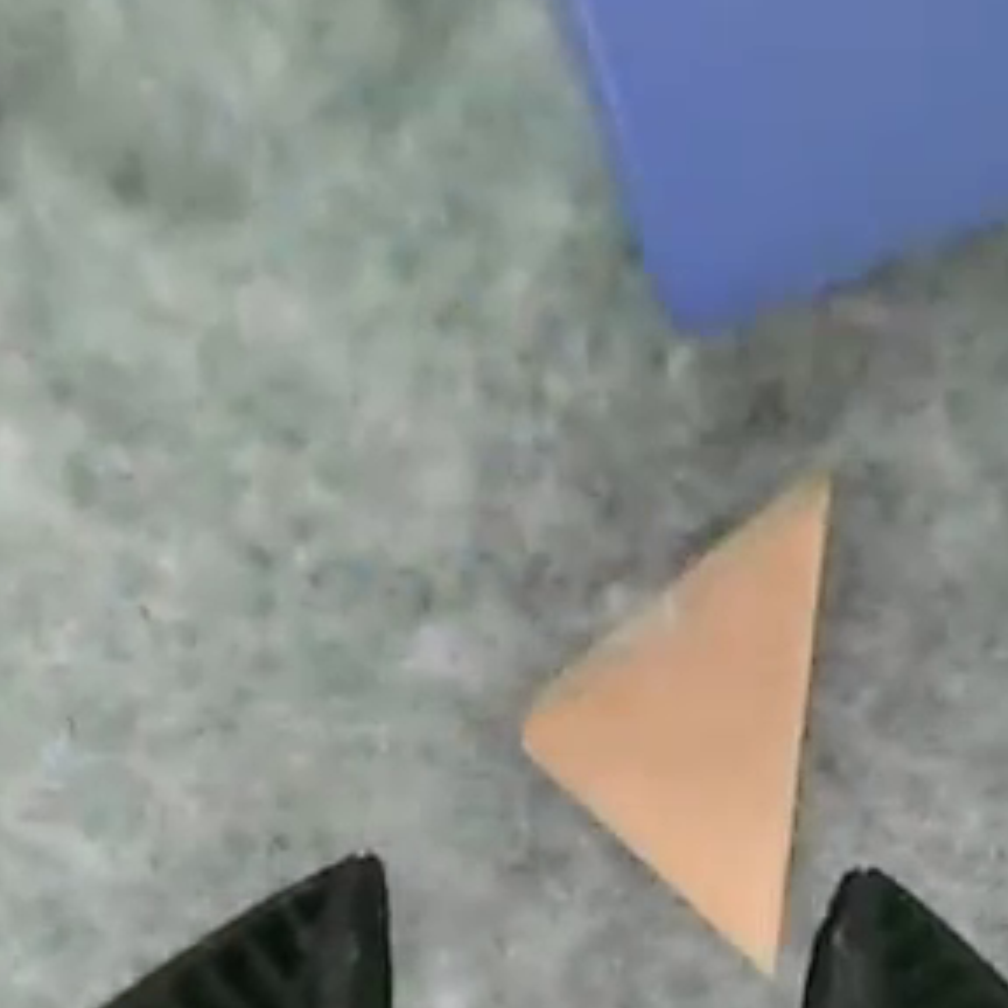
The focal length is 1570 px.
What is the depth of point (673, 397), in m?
0.133
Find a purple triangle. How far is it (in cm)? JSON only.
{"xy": [827, 54], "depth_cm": 11.6}
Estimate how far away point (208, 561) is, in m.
0.142
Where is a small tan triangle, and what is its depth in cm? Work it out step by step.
Location: (705, 722)
Edge pixels: (544, 692), (805, 722)
Span in pixels = √((805 − 544)² + (722 − 692)²) = 263 px
True span ≈ 2.4 cm
Depth = focal length × true span / span in pixels = 1570 × 2.4 / 263 = 14.3 cm
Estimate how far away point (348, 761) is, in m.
0.150
